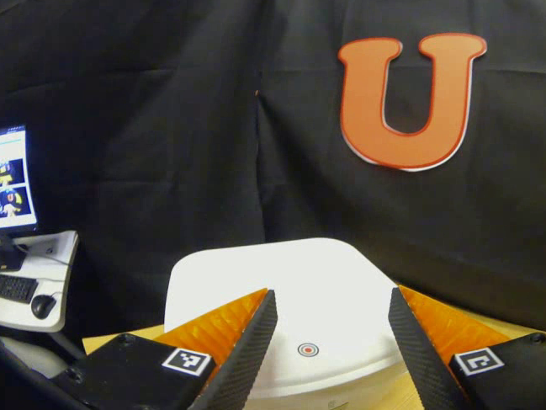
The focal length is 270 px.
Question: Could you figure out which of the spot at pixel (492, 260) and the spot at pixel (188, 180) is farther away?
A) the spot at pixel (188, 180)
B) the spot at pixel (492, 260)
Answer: A

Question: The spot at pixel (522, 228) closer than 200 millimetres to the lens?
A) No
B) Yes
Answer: A

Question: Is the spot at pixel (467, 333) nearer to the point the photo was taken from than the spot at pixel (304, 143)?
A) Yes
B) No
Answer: A

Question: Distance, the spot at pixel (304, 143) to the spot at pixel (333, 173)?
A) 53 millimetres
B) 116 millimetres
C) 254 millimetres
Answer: B

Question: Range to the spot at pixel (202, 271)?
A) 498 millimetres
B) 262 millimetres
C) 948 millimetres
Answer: B

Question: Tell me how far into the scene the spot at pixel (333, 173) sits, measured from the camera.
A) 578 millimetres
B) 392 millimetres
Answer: A

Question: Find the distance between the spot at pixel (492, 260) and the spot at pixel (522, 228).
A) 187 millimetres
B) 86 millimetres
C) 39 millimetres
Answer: B

